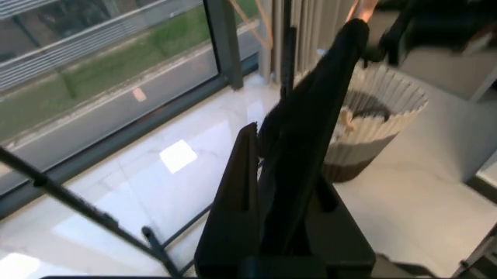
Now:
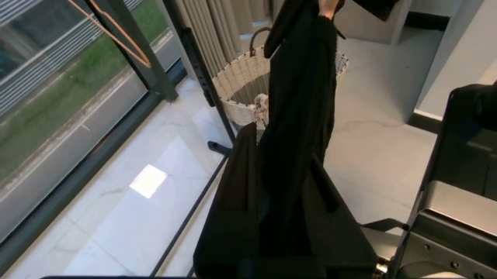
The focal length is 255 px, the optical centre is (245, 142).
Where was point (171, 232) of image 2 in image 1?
[192, 208]
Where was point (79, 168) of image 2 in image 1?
[127, 124]
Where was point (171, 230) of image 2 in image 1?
[192, 206]
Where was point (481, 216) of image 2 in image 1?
out of view
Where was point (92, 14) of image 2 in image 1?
out of view
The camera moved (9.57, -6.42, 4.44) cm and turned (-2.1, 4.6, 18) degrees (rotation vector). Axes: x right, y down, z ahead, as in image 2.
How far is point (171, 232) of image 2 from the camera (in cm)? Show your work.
Match in image 1: (192, 208)
Lens distortion: small
With the camera's turn undone = (192, 208) rotated by (2.1, -4.6, -18) degrees = (193, 216)
Disparity in x = 193 - 171 = 22 px
Pixels from centre = 193 - 245 = -52 px
Depth = (focal length * move right - pixels from centre * move ahead) / disparity = (255 * 9.57 - (-52) * 4.44) / 22 = (2440.35 - (-230.88)) / 22 = 2671.23 / 22 = 121.4 cm
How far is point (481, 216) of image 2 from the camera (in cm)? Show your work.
Match in image 1: out of view, so can't triangulate
Estimated depth: about 35.8 cm
